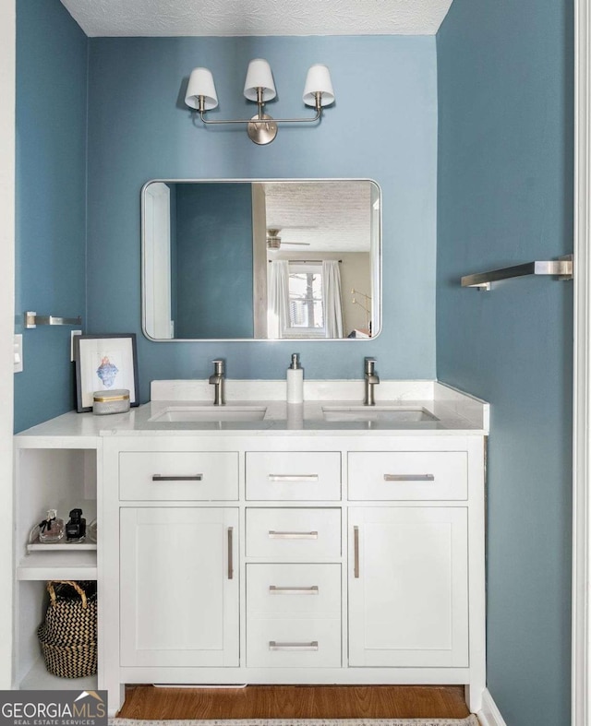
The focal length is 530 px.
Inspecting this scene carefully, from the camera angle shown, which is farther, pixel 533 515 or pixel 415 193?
pixel 415 193

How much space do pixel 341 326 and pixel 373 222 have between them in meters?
0.44

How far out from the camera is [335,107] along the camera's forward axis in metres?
2.19

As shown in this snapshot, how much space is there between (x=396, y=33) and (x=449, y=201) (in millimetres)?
766

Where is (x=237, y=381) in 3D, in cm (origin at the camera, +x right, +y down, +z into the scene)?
(-24, 8, 222)

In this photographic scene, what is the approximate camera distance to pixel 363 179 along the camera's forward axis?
2.18m

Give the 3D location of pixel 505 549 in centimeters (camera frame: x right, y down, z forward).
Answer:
(57, 51, 146)

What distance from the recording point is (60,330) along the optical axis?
199 centimetres

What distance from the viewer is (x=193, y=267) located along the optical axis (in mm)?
2199

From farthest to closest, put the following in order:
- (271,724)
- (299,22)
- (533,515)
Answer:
(299,22)
(271,724)
(533,515)

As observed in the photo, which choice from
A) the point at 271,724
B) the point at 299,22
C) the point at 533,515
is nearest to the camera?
the point at 533,515

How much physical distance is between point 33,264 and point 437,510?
1531mm

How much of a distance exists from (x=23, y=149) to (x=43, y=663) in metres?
1.70

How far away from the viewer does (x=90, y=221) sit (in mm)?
2209

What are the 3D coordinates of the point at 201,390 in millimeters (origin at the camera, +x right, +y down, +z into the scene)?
(-389, 115, 2217)

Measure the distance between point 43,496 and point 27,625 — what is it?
41 centimetres

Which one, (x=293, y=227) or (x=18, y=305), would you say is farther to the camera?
(x=293, y=227)

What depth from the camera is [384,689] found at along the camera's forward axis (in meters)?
1.74

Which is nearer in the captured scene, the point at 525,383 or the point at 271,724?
the point at 525,383

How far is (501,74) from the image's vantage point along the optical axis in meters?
1.44

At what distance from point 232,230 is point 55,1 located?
3.28 ft

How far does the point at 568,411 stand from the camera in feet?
3.56

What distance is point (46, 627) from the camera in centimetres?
176
